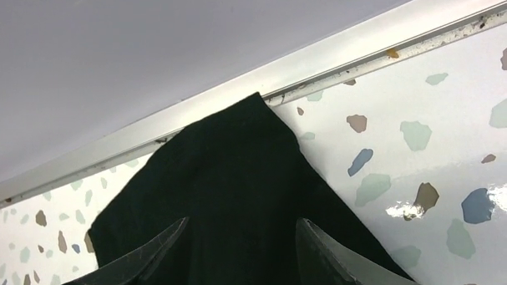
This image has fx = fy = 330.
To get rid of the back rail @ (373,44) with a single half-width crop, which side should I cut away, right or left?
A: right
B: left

A

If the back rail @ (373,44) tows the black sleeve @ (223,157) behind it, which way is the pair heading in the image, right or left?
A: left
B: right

B

